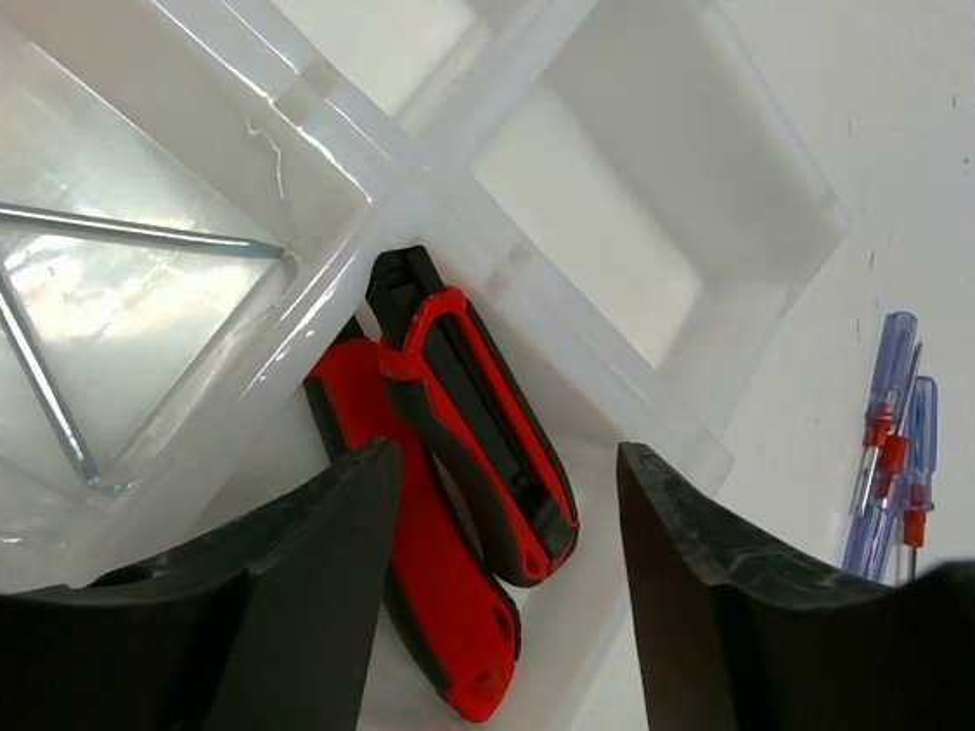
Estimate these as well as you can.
Q1. What's the distance from the claw tips to the red-and-black utility knife at (x=452, y=390)? Answer in a sentence.
A1. From the fingertips, the distance to the red-and-black utility knife at (x=452, y=390) comes to 1.6 inches.

Q2. I need to line up with the white divided tray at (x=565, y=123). How far sideways? Answer in a sentence.
A2. The sideways correction needed to align the end effector with the white divided tray is 0.7 inches right.

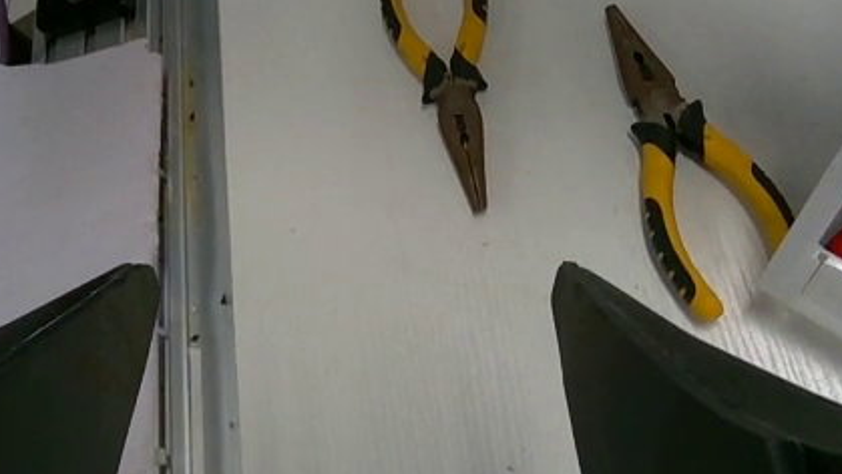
Q3. What's the distance from the claw tips to the pliers at (x=670, y=121)? Answer in a sentence.
A3. From the fingertips, the distance to the pliers at (x=670, y=121) comes to 10.3 inches.

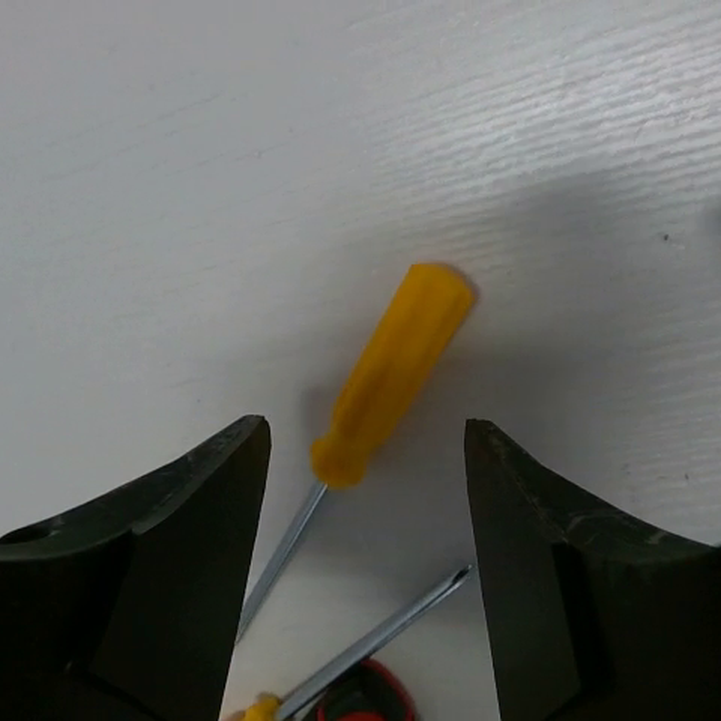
Q4. What's the distance from the claw tips to the red-and-black utility knife? Answer in a sentence.
A4. From the fingertips, the distance to the red-and-black utility knife comes to 4.0 inches.

